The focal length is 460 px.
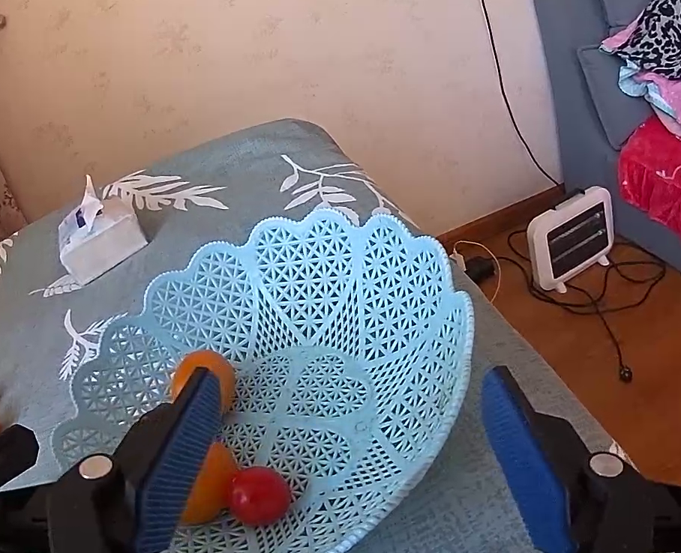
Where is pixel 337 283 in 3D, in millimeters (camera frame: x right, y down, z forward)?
(-2, 4, 265)

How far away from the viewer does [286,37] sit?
3.663 feet

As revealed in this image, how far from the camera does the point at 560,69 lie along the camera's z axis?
4.103 ft

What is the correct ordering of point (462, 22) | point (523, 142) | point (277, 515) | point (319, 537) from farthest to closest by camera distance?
point (523, 142) > point (462, 22) > point (277, 515) > point (319, 537)

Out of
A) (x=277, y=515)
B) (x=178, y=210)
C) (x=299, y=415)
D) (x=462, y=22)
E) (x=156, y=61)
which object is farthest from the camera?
(x=462, y=22)

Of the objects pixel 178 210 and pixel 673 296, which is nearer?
pixel 178 210

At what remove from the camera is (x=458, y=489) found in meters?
0.165

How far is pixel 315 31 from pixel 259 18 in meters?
0.156

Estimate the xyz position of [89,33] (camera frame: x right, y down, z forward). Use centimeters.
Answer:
(-66.9, -63.6, 96.7)

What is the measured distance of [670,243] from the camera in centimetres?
108.4

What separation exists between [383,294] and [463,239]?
1.377 m

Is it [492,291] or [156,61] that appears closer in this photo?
[156,61]

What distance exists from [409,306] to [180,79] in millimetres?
1124

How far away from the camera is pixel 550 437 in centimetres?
8.4

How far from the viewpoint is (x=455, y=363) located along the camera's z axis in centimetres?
16.8

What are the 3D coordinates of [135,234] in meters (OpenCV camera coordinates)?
(-0.217, -0.043, 0.454)

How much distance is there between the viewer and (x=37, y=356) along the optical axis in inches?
14.05

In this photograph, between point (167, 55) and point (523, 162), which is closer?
point (167, 55)

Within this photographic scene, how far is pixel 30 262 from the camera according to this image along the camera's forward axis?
537 millimetres

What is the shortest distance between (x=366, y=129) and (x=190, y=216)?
3.009ft

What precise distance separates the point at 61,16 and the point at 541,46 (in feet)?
4.802

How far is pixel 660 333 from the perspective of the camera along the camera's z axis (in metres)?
0.998

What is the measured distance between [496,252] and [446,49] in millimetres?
683
